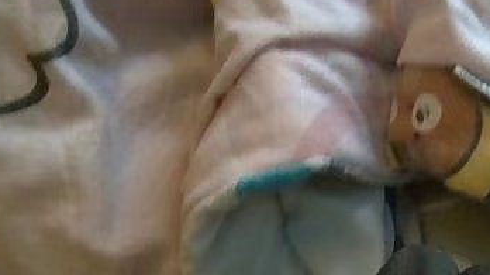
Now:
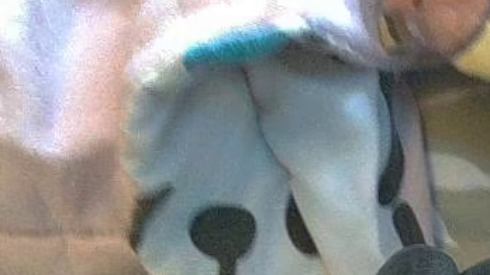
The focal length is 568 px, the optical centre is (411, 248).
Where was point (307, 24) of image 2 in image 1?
[329, 161]
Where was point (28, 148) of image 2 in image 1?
[93, 247]
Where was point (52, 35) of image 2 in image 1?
[117, 154]
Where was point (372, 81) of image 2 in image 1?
[379, 195]
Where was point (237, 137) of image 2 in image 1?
[268, 242]
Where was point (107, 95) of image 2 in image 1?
[160, 204]
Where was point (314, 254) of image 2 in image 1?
out of view
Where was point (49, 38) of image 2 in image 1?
[115, 157]
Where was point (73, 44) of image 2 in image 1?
[135, 162]
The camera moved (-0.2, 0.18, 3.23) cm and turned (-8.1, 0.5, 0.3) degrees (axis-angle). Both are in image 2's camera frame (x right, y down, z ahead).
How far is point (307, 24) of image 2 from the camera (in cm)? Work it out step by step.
Same point in image 1: (329, 161)
Lens distortion: small
With the camera's turn undone = (329, 161) rotated by (8.1, -0.5, -0.3) degrees = (320, 77)
Disparity in y = 77 - 24 = 53 px
Pixels from centre = 77 - 248 = -171 px
Depth = (focal length * move down - pixels from centre * move ahead) / disparity = (568 * 0.18 - (-171) * 3.23) / 53 = (102.24 - (-552.33)) / 53 = 654.57 / 53 = 12.4 cm
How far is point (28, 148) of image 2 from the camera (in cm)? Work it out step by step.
Same point in image 1: (93, 247)
Lens distortion: small
With the camera's turn undone = (93, 247) rotated by (8.1, -0.5, -0.3) degrees = (83, 168)
Disparity in x = 83 - 28 = 55 px
Pixels from centre = 83 - 411 = -328 px
Depth = (focal length * move right - pixels from centre * move ahead) / disparity = (568 * (-0.2) - (-328) * 3.23) / 55 = (-113.6 - (-1059.44)) / 55 = 945.84 / 55 = 17.2 cm
